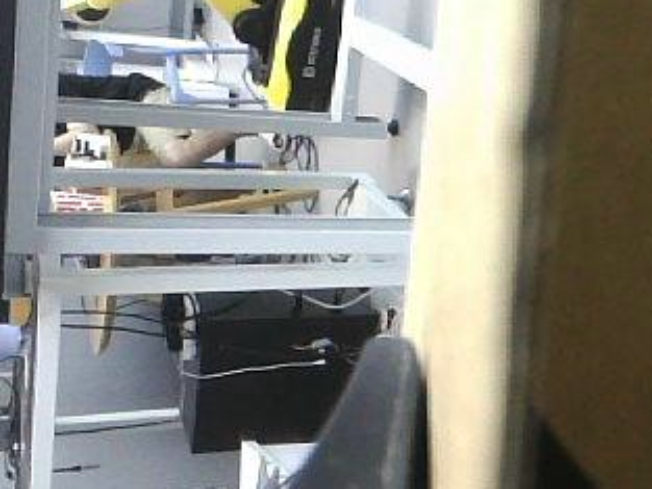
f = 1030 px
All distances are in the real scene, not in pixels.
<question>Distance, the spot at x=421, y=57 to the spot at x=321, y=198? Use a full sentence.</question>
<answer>The spot at x=421, y=57 and the spot at x=321, y=198 are 2.9 ft apart.</answer>
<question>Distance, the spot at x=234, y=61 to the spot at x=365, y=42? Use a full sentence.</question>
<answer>The spot at x=234, y=61 and the spot at x=365, y=42 are 6.2 ft apart.</answer>
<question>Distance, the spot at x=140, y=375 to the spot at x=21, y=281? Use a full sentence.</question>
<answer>The spot at x=140, y=375 and the spot at x=21, y=281 are 5.3 ft apart.</answer>
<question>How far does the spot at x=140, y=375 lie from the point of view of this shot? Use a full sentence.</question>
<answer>The picture puts the spot at x=140, y=375 at a depth of 11.6 ft.</answer>
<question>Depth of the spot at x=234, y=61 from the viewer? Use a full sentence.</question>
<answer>The spot at x=234, y=61 is at a depth of 15.3 ft.</answer>
